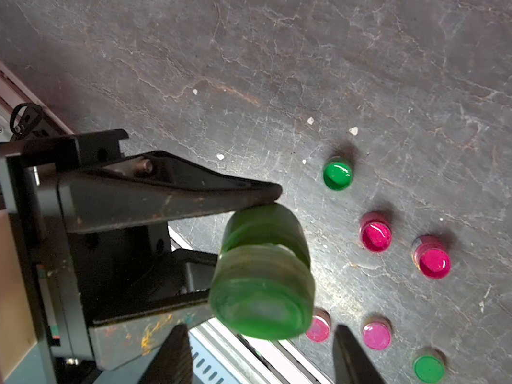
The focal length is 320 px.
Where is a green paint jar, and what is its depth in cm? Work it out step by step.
Pixel: (261, 294)
Endpoints: (216, 266), (311, 275)
Size in the image = √((311 - 216)² + (275 - 266)²) = 95 px
Actual size ≈ 3.0 cm
Distance from the camera = focal length · actual size / size in the image = 320 · 3.0 / 95 = 10.1 cm
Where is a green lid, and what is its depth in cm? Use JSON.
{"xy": [338, 172], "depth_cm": 33.3}
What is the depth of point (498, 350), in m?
0.345
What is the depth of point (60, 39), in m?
0.429
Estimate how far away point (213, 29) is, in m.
0.377
